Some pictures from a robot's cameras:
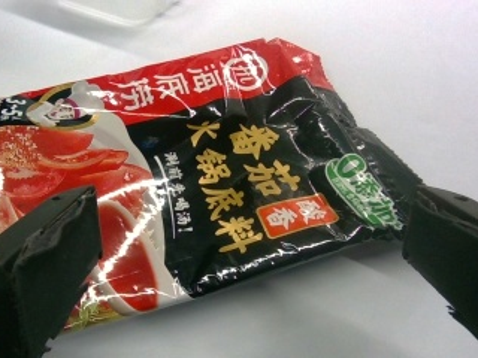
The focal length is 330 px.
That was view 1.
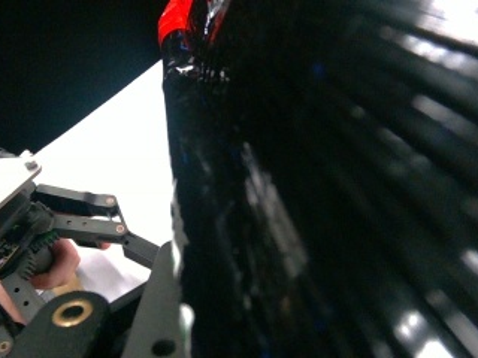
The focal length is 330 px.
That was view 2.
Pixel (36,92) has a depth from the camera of 100 centimetres.
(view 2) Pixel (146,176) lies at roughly 38 centimetres from the camera.
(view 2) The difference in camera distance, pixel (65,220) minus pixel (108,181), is -18 centimetres.
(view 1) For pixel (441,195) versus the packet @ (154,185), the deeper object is the packet @ (154,185).
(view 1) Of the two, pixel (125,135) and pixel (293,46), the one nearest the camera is pixel (125,135).
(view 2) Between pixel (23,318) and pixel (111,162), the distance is 26 centimetres.
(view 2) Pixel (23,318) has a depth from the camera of 18 centimetres.
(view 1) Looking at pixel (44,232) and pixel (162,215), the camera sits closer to pixel (44,232).
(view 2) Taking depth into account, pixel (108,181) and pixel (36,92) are 83 centimetres apart.
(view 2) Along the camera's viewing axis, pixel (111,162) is 42 centimetres out.
